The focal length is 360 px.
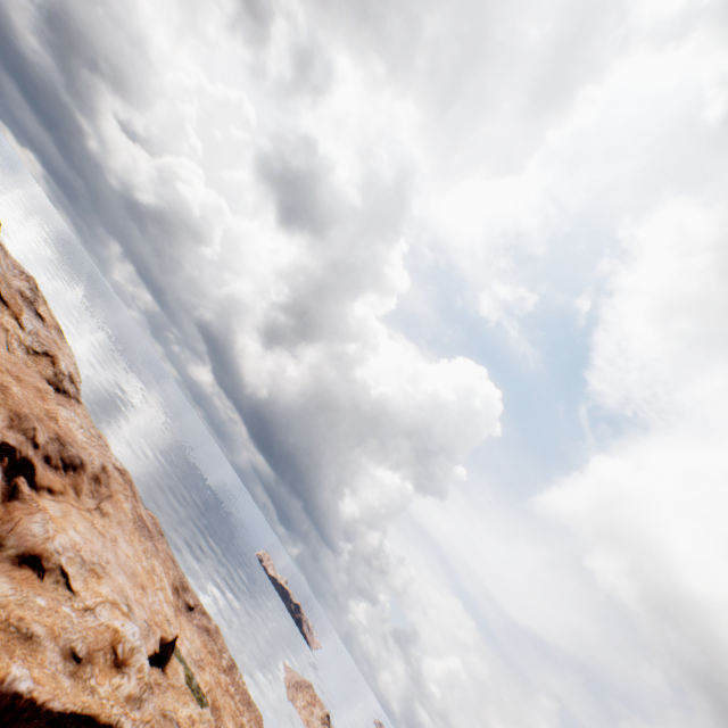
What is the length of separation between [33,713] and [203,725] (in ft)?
40.5

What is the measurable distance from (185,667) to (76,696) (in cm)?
2102

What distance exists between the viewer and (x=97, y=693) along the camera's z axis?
696 inches

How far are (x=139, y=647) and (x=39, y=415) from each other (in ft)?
51.1

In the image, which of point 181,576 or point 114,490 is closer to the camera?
point 114,490

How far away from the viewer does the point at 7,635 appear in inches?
605

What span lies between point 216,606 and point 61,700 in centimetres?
7286

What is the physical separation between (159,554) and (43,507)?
17193 millimetres

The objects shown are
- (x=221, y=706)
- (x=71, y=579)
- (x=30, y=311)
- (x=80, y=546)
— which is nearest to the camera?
(x=71, y=579)

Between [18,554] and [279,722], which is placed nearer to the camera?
[18,554]

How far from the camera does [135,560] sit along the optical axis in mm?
29578

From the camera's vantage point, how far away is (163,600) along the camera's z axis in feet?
103

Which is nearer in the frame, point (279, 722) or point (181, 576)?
point (181, 576)

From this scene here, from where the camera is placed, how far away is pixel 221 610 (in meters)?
77.6

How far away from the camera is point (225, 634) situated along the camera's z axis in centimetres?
7169

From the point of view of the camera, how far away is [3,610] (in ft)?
52.4

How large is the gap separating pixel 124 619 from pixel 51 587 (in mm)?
4581

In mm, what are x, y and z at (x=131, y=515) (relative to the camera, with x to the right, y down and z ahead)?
(-20690, 13506, 32375)

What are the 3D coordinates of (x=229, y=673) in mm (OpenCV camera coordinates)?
(-15125, 34781, 40844)

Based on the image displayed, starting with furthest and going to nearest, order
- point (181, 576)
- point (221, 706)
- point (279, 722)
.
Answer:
point (279, 722), point (181, 576), point (221, 706)

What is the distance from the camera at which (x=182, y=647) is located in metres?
34.8

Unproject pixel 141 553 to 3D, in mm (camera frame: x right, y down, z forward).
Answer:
(-19283, 16422, 31562)

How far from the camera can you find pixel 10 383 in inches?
847
